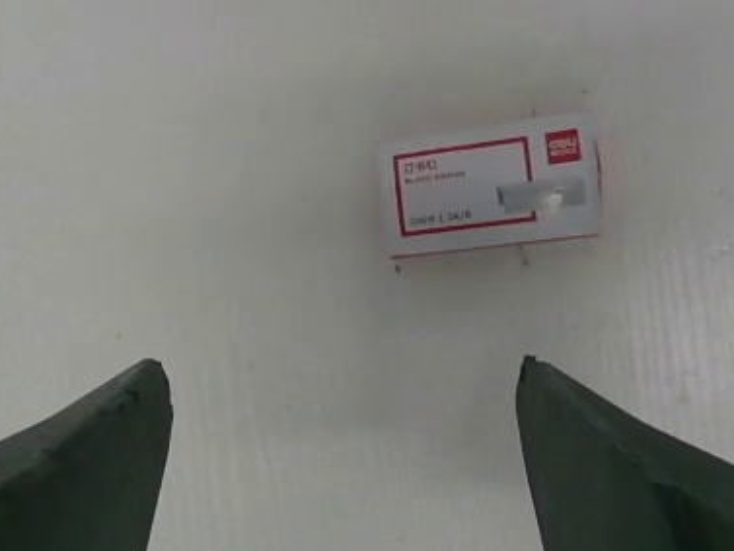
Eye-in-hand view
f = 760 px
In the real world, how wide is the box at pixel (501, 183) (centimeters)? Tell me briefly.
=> The true width of the box at pixel (501, 183) is 4 centimeters.
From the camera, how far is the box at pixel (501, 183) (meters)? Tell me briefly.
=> Looking through the camera, the box at pixel (501, 183) is about 0.24 meters away.
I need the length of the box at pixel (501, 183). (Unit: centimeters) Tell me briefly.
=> The object referred to as the box at pixel (501, 183) is roughly 7 centimeters long.
